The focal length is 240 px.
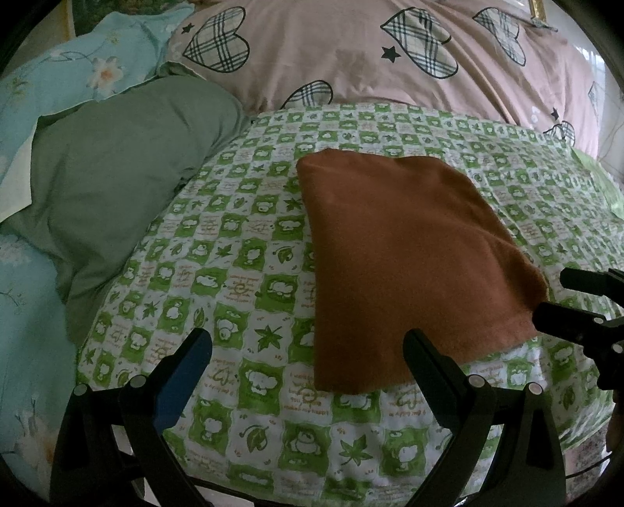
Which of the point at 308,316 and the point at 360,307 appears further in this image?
the point at 308,316

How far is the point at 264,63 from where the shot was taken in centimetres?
41.5

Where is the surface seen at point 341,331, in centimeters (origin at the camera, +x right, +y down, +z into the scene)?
(2.4, 5.0, 16.8)

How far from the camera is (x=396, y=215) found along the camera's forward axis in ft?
0.746

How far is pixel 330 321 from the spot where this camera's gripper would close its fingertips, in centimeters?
4.8

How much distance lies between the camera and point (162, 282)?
0.868 feet

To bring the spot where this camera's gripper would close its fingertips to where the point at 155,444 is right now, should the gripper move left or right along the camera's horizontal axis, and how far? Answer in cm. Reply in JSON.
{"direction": "left", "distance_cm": 4.1}

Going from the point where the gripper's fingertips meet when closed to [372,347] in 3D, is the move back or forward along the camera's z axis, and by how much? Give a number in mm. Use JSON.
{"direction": "forward", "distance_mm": 26}

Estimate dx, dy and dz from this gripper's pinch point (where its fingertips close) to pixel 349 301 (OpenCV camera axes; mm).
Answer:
(31, -6, 45)

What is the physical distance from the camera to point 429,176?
277mm

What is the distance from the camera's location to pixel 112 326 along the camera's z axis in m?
0.224

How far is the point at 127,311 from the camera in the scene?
0.783ft

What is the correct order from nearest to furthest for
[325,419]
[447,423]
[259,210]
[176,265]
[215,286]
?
[447,423]
[325,419]
[215,286]
[176,265]
[259,210]

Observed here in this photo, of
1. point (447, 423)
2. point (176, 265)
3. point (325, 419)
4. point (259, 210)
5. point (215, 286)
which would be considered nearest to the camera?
point (447, 423)

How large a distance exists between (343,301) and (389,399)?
0.285 ft

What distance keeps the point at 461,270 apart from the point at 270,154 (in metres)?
0.369

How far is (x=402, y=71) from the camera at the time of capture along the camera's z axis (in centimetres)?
39.2

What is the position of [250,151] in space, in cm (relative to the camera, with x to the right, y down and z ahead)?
(-11.0, -21.5, 42.5)

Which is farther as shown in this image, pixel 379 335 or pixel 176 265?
pixel 176 265

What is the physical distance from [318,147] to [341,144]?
0.045 meters

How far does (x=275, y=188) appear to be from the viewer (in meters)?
0.352

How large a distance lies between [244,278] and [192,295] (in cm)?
6.4

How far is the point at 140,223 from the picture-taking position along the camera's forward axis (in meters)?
0.313

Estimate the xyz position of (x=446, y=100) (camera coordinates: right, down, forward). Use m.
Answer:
(0.346, -0.402, 0.425)

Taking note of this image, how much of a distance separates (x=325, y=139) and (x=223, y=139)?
0.224 m

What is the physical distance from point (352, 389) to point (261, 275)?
14.9 centimetres

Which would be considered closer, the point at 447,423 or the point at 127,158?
the point at 447,423
